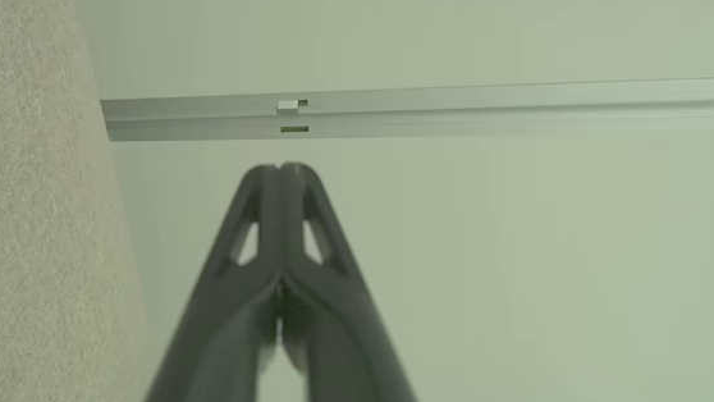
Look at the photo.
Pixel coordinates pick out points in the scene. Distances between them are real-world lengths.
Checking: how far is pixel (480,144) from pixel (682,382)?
57.1 centimetres

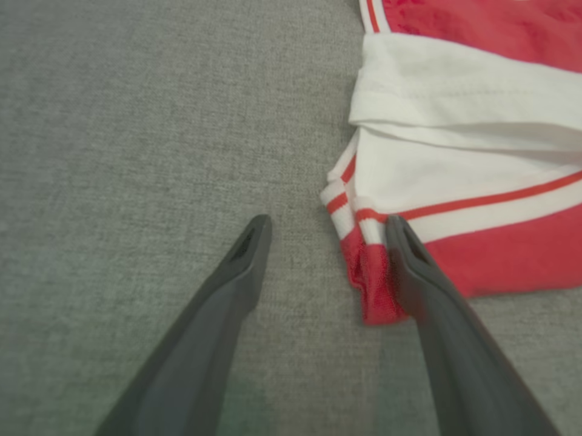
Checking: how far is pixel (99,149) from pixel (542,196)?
16.3 centimetres

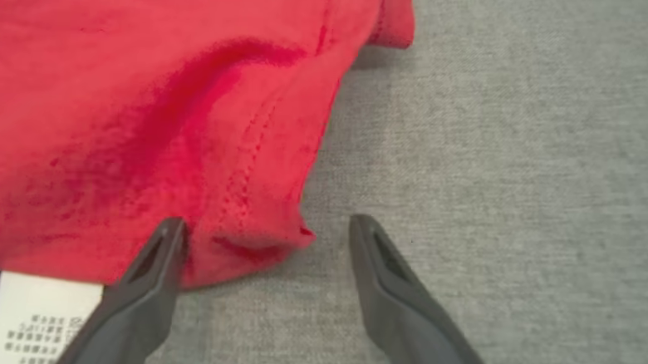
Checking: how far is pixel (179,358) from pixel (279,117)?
6.3 centimetres

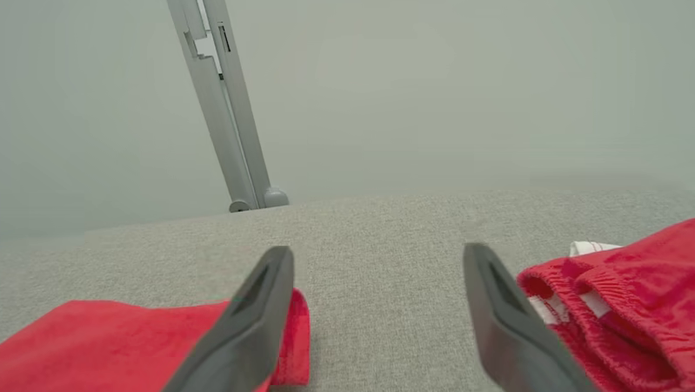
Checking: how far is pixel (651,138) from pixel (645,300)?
62.1 centimetres

